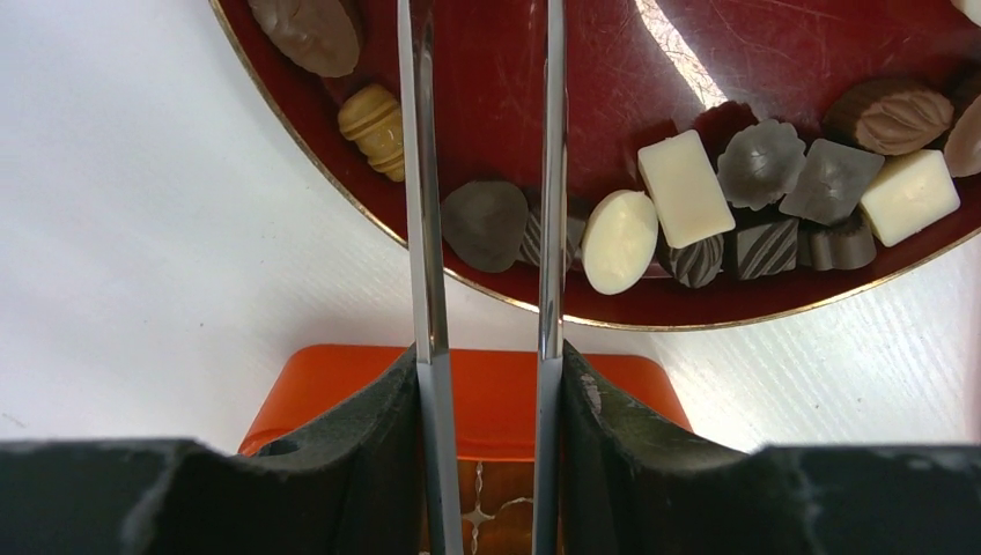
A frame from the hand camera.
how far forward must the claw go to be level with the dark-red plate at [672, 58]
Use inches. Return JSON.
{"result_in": 3.2}
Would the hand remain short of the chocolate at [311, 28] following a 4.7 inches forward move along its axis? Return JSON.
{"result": false}
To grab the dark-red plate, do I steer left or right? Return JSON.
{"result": "right"}
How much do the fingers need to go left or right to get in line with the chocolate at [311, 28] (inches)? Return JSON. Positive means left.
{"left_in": 2.1}
